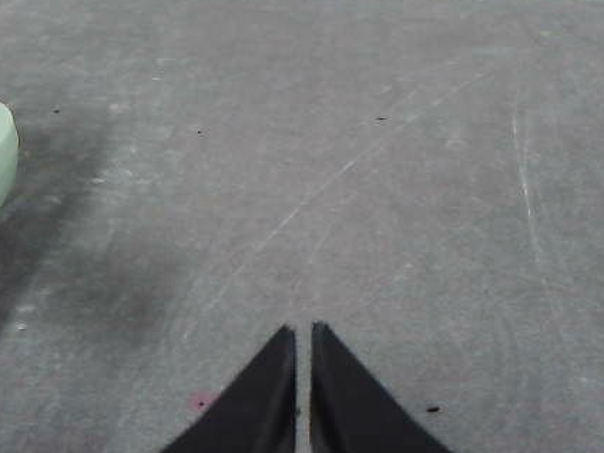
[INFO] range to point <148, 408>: 9.8 inches
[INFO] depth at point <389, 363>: 10.6 inches
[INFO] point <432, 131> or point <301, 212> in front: point <301, 212>
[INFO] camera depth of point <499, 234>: 13.5 inches
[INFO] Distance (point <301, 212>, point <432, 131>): 5.2 inches
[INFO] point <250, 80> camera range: 19.2 inches
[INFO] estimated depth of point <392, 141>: 16.5 inches
